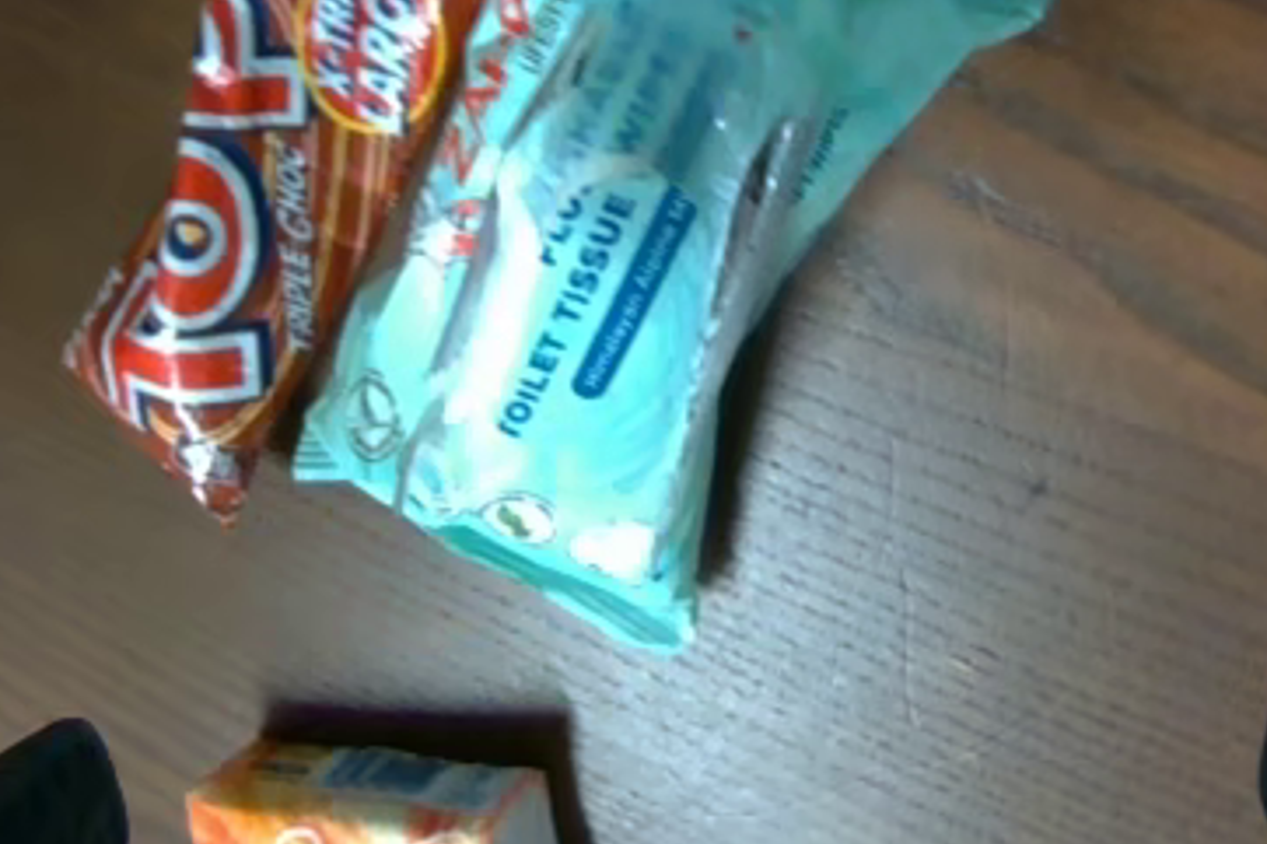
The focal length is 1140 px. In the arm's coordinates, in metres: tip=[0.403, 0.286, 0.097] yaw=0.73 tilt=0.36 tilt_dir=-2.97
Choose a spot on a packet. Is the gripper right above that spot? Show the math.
Packet: at (719, 36)
Going straight down, the gripper lands at: (851, 445)
Offset right in the picture ≈ -0.013 m
Offset up in the picture ≈ 0.064 m
Picture right, in the arm's axes = (cos(yaw), sin(yaw)) = (cos(0.73), sin(0.73)) = (0.745, 0.667)
Picture up, in the arm's axes = (-sin(yaw), cos(yaw)) = (-0.667, 0.745)
Move = offset right × picture right + offset up × picture up = -0.013 × (0.745, 0.667) + 0.064 × (-0.667, 0.745) = (-0.052, 0.039) m
Target = tip + move = (0.403, 0.286) + (-0.052, 0.039) = (0.351, 0.325) m
Length of the move = √((-0.052)² + 0.039²) = 0.065 m
Lined up (within 0.02 m)? 0.065 ≥ 0.02, so no
